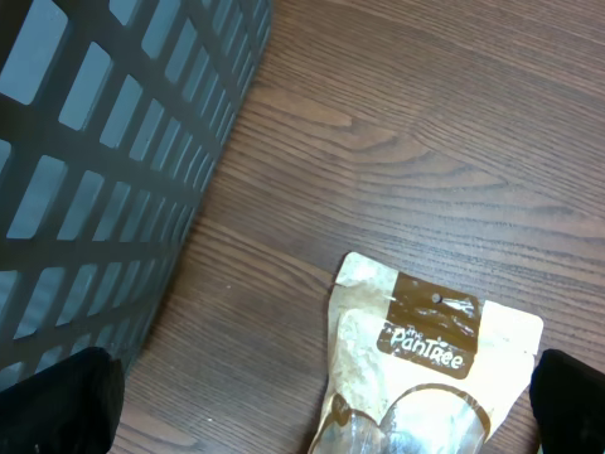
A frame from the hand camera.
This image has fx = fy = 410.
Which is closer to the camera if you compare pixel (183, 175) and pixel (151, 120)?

pixel (151, 120)

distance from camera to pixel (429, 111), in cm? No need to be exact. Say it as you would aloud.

thirty-three centimetres

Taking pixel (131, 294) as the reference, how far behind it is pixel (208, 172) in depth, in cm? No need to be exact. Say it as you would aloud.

six centimetres

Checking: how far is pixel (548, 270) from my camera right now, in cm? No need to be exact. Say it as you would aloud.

thirty-one centimetres

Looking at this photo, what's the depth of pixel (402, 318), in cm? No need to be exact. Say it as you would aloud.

thirty centimetres

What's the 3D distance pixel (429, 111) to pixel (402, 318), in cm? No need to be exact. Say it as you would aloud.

seventeen centimetres

